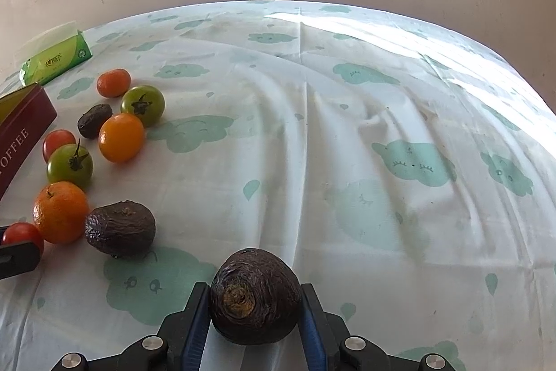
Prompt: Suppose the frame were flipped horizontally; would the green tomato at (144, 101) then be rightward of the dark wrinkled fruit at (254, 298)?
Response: Yes.

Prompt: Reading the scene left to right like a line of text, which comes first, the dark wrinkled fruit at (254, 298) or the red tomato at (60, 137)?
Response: The red tomato.

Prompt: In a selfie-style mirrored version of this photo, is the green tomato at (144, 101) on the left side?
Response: No.

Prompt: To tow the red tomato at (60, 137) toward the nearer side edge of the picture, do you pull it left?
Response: Yes.

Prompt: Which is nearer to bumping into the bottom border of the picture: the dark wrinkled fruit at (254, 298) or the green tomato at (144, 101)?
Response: The dark wrinkled fruit.

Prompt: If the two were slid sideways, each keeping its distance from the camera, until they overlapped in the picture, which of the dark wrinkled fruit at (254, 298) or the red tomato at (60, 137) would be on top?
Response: The dark wrinkled fruit.

